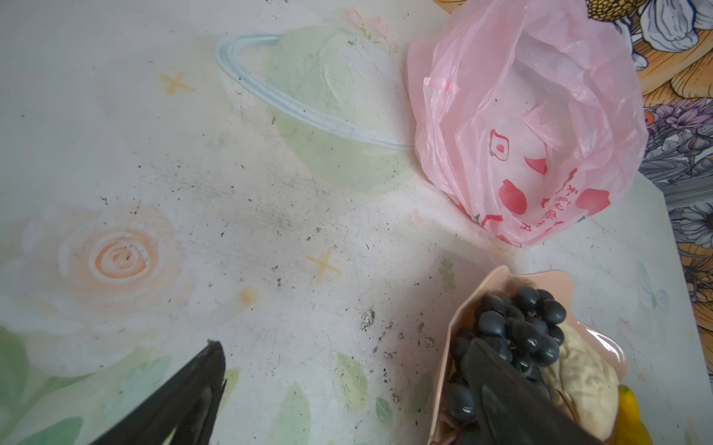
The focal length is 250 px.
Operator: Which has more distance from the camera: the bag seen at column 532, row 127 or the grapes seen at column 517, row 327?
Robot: the bag
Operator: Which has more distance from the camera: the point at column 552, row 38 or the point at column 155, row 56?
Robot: the point at column 552, row 38
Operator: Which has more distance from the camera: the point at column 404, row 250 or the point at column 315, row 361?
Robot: the point at column 404, row 250
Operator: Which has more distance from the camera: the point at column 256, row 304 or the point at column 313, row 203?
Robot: the point at column 313, row 203
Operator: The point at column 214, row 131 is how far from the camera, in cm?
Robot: approximately 20.8 centimeters
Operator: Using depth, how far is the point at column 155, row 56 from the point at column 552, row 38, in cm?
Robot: approximately 45.8 centimeters
